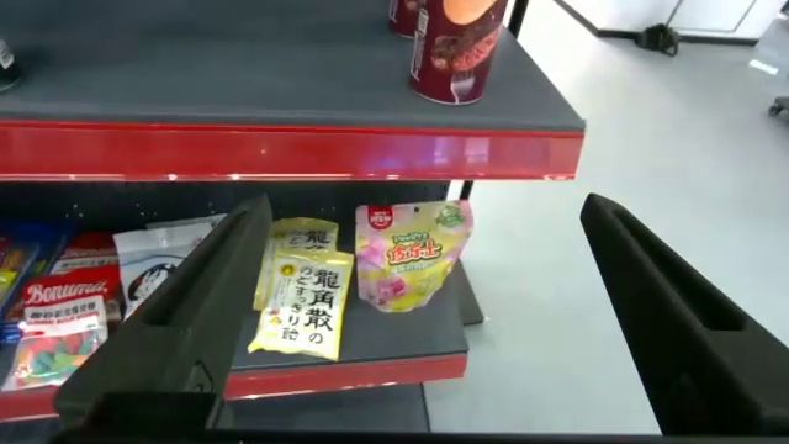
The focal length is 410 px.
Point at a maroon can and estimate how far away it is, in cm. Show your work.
Location: (459, 25)
Edge pixels: (414, 42), (492, 54)
Size in pixels = √((492 - 414)² + (54 - 42)²) = 79 px
True size ≈ 6.1 cm
Depth = focal length × true size / size in pixels = 410 × 6.1 / 79 = 31.7 cm
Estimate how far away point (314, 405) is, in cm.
96.3
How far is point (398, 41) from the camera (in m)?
0.421
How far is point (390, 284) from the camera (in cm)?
63.3
